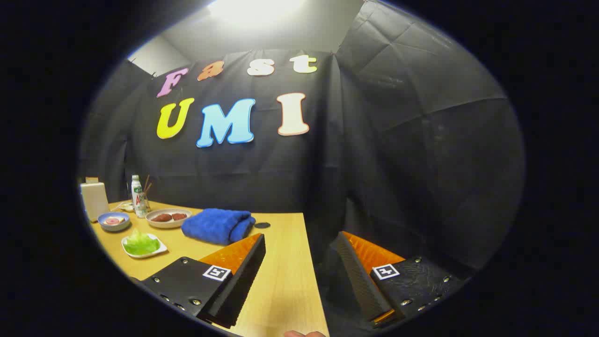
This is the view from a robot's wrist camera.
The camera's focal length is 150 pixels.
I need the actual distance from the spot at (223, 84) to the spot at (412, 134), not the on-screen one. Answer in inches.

36.4 inches

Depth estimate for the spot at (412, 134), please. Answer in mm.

500 millimeters

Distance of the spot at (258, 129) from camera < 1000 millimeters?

Yes

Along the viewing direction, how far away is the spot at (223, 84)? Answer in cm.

56.2 centimeters

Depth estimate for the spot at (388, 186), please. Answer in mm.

560 millimeters

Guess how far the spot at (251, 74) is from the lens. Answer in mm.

545 millimeters

